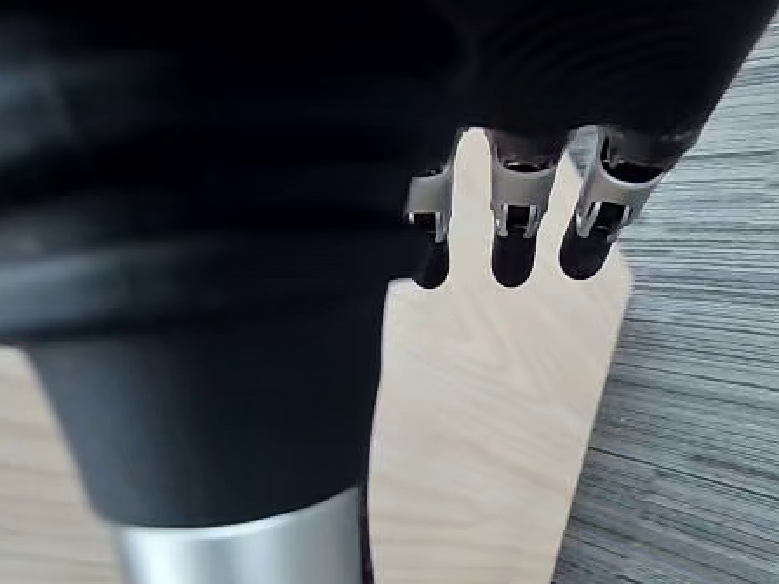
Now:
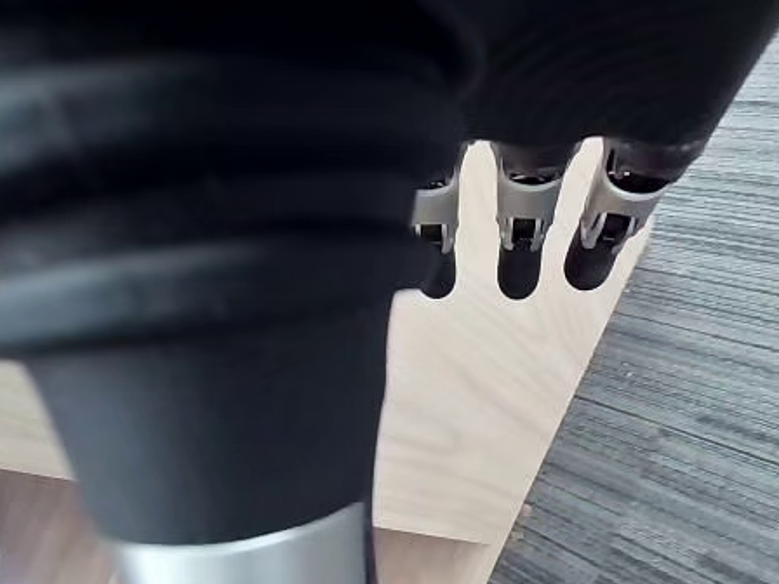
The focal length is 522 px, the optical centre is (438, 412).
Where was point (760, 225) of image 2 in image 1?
[737, 268]
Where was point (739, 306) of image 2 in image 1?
[722, 347]
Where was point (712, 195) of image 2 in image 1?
[688, 244]
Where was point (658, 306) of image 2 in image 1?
[645, 353]
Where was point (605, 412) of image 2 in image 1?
[603, 457]
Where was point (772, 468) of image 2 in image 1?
[766, 501]
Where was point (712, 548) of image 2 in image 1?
out of view
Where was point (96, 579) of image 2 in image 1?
out of view
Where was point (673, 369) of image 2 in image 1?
[664, 410]
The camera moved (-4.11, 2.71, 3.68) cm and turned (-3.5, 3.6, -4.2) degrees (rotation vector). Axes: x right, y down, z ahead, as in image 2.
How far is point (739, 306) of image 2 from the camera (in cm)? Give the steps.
In image 1: (722, 347)
Lens distortion: small
Without the rotation = (722, 347) rotated by (3.5, -3.6, 4.2) degrees = (688, 336)
Shift in x = 688 − 739 = -51 px
Pixels from centre = 688 − 438 = 250 px
Depth = (focal length × move right − pixels from centre × move ahead) / shift = (522 × (-4.11) − 250 × 3.68) / (-51) = (-2145.42 − 920) / (-51) = -3065.42 / (-51) = 60.1 cm
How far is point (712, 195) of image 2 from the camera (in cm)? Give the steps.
In image 1: (688, 244)
Lens distortion: small
Without the rotation = (688, 244) rotated by (3.5, -3.6, 4.2) degrees = (666, 231)
Shift in x = 666 − 712 = -46 px
Pixels from centre = 666 − 438 = 228 px
Depth = (focal length × move right − pixels from centre × move ahead) / shift = (522 × (-4.11) − 228 × 3.68) / (-46) = (-2145.42 − 839.04) / (-46) = -2984.46 / (-46) = 64.9 cm
